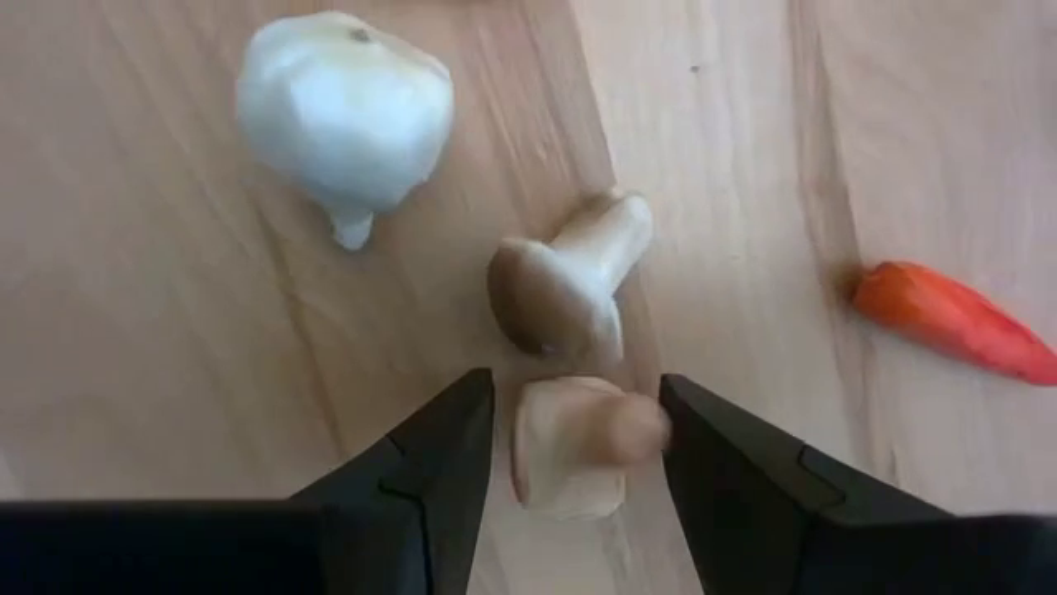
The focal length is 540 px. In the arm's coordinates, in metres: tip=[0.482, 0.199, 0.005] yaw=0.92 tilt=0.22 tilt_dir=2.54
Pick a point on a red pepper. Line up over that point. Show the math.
Red pepper: at (955, 318)
Going straight down, the gripper lands at: (584, 390)
Gap right in the picture ≈ 0.073 m
Gap up in the picture ≈ 0.015 m
Picture right, in the arm's axes = (cos(yaw), sin(yaw)) = (cos(0.92), sin(0.92)) = (0.606, 0.796)
Picture up, in the arm's axes = (-sin(yaw), cos(yaw)) = (-0.796, 0.606)
Move = gap right · picture right + gap up · picture up = 0.073 · (0.606, 0.796) + 0.015 · (-0.796, 0.606) = (0.032, 0.067) m
New position = tip + move = (0.482, 0.199) + (0.032, 0.067) = (0.514, 0.266) m
Distance to move = √(0.032² + 0.067²) = 0.074 m
Lined up already (within 0.02 m)? 0.074 ≥ 0.02, so no
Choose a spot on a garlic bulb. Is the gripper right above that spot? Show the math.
Garlic bulb: at (344, 101)
Going straight down, the gripper lands at: (584, 390)
Gap right in the picture ≈ -0.038 m
Gap up in the picture ≈ 0.052 m
Picture right, in the arm's axes = (cos(yaw), sin(yaw)) = (cos(0.92), sin(0.92)) = (0.606, 0.796)
Picture up, in the arm's axes = (-sin(yaw), cos(yaw)) = (-0.796, 0.606)
Move = gap right · picture right + gap up · picture up = -0.038 · (0.606, 0.796) + 0.052 · (-0.796, 0.606) = (-0.064, 0.001) m
New position = tip + move = (0.482, 0.199) + (-0.064, 0.001) = (0.418, 0.200) m
Distance to move = √((-0.064)² + 0.001²) = 0.064 m
Lined up (within 0.02 m)? 0.064 ≥ 0.02, so no
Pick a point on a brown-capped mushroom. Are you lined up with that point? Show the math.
Brown-capped mushroom: at (562, 283)
Going straight down, the gripper lands at: (584, 390)
Gap right in the picture ≈ -0.005 m
Gap up in the picture ≈ 0.024 m
Picture right, in the arm's axes = (cos(yaw), sin(yaw)) = (cos(0.92), sin(0.92)) = (0.606, 0.796)
Picture up, in the arm's axes = (-sin(yaw), cos(yaw)) = (-0.796, 0.606)
Move = gap right · picture right + gap up · picture up = -0.005 · (0.606, 0.796) + 0.024 · (-0.796, 0.606) = (-0.022, 0.011) m
New position = tip + move = (0.482, 0.199) + (-0.022, 0.011) = (0.460, 0.210) m
Distance to move = √((-0.022)² + 0.011²) = 0.025 m
Lined up (within 0.02 m)? 0.025 ≥ 0.02, so no
